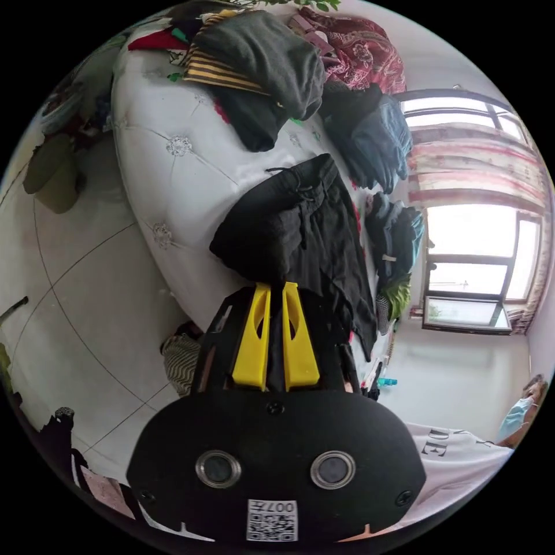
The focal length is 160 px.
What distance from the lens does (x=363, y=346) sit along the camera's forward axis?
2.707 ft

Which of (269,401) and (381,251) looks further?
(381,251)

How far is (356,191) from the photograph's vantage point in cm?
69.3

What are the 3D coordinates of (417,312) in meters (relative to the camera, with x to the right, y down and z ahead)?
(2.367, 0.516, 2.178)

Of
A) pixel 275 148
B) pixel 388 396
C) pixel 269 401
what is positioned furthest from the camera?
pixel 388 396

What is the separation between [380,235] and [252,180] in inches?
29.46

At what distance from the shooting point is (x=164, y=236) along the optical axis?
0.614ft

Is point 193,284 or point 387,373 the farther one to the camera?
point 387,373

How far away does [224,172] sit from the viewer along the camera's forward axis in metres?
0.218

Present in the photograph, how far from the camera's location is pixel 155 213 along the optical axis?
0.570 ft

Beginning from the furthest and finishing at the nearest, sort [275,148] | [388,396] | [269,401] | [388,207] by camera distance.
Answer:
[388,396], [388,207], [275,148], [269,401]

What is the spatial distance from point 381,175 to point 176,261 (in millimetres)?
789

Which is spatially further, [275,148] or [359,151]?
[359,151]

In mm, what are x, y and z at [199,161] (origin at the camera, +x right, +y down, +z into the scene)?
(-120, -179, 185)

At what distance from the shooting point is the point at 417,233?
679mm

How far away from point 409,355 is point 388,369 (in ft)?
1.394

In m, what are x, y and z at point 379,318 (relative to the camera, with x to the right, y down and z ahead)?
(0.721, 0.259, 1.037)

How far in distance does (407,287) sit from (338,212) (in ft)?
3.032

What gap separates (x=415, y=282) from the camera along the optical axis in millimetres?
1998

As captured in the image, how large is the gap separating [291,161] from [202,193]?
0.870ft

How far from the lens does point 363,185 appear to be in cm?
70.5

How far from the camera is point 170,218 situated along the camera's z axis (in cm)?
18.1

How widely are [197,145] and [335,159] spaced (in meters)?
0.570
